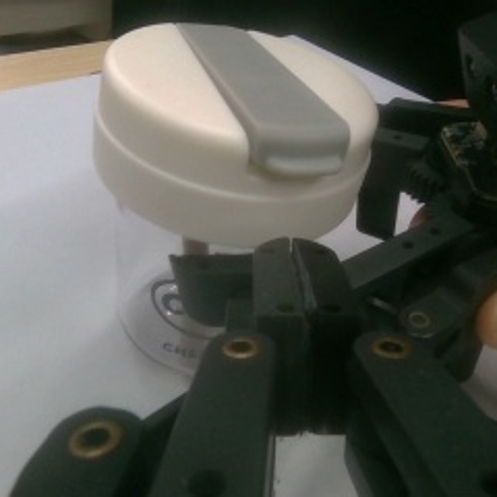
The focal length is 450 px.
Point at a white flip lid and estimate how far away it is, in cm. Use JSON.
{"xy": [235, 119], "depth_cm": 10.7}
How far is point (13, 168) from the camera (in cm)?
25.7
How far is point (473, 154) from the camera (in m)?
0.138
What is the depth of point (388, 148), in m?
0.166
